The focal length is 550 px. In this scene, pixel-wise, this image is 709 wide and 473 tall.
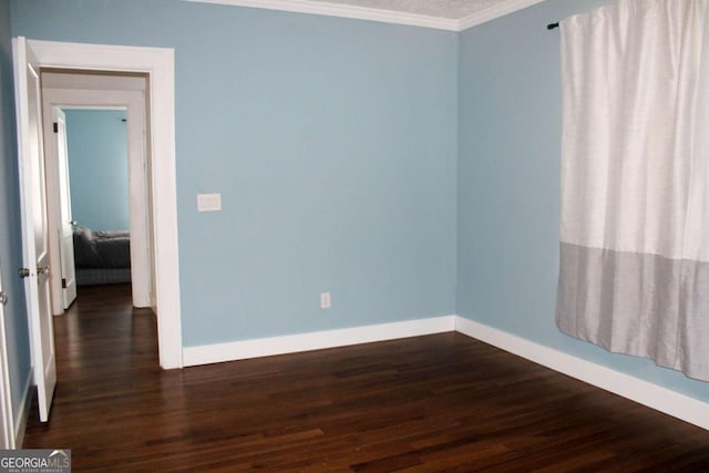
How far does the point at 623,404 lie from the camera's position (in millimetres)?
3180

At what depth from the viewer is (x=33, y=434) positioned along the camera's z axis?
111 inches

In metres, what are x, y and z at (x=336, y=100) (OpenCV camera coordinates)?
(-0.14, -1.02, 4.13)

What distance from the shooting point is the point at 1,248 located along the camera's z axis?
261 cm

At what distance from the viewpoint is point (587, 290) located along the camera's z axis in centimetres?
329

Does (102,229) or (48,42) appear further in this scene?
(102,229)

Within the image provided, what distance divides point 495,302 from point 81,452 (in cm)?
295

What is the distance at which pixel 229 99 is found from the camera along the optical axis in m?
3.81

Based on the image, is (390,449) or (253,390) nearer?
(390,449)

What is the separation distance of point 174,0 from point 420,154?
2.11m

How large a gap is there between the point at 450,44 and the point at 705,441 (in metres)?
3.25

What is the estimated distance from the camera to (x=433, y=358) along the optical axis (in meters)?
4.03

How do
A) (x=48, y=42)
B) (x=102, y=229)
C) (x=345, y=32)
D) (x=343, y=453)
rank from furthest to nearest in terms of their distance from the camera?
(x=102, y=229) > (x=345, y=32) > (x=48, y=42) > (x=343, y=453)

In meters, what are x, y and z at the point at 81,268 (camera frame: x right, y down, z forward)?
(-3.53, 0.42, 7.16)

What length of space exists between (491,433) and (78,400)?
2.39 meters

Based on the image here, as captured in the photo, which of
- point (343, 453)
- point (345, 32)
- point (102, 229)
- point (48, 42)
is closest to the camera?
point (343, 453)

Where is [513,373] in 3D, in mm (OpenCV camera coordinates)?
(1061, 917, 3697)

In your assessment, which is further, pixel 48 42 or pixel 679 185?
pixel 48 42

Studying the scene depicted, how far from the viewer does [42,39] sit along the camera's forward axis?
132 inches

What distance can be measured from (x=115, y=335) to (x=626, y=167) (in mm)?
4116

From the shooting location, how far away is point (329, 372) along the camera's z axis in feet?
12.3

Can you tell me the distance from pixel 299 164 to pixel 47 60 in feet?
5.61

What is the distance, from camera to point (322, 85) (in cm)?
407
